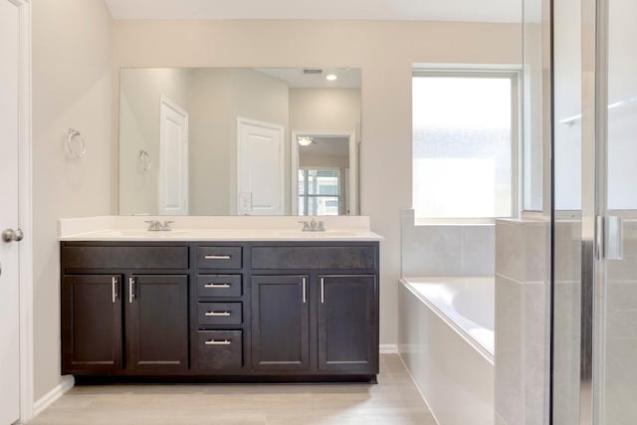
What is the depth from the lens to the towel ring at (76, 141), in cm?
234.8
